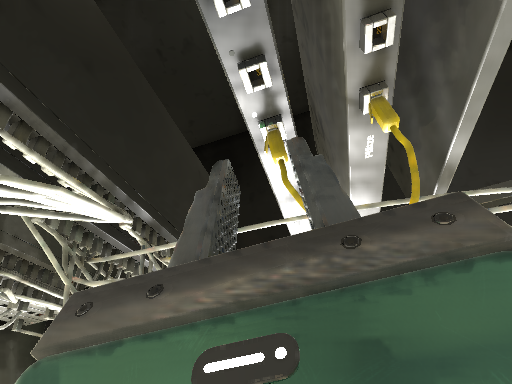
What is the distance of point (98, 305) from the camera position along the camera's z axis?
3.00 inches

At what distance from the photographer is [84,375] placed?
57 millimetres

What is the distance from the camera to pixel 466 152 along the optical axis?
0.66m

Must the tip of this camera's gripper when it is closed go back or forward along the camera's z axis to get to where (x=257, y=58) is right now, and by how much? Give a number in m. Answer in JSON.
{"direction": "forward", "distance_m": 0.035}

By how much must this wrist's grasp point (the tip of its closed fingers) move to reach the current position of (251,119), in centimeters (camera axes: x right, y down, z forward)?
(-0.8, -5.1, 8.3)

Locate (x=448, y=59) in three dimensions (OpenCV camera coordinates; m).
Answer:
(0.199, -0.137, 0.298)

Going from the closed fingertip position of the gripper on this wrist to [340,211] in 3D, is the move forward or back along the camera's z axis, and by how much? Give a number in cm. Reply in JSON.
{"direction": "back", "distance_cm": 8.9}

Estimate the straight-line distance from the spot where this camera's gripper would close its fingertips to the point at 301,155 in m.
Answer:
0.04

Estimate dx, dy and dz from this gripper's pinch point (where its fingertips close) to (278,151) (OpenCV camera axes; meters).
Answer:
(0.015, -0.018, 0.062)

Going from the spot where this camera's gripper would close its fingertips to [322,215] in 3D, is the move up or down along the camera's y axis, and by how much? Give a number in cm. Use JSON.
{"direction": "down", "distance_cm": 2.5}

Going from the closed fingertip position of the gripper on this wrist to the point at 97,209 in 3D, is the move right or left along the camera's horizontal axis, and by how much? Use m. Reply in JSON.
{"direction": "left", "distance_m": 0.121}

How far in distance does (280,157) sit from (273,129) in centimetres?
3.4

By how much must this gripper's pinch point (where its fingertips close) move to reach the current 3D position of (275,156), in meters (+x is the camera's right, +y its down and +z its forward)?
(0.013, -0.014, 0.061)

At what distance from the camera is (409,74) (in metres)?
0.39

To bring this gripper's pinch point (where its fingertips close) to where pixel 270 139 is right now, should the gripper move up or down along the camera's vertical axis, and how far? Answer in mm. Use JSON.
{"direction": "up", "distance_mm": 30}

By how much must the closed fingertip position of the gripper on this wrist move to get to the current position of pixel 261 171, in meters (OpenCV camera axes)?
(0.011, -0.040, 0.619)

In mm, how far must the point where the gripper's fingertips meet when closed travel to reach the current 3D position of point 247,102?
92

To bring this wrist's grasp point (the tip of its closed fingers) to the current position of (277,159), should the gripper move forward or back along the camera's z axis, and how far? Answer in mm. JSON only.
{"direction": "forward", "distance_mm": 63}
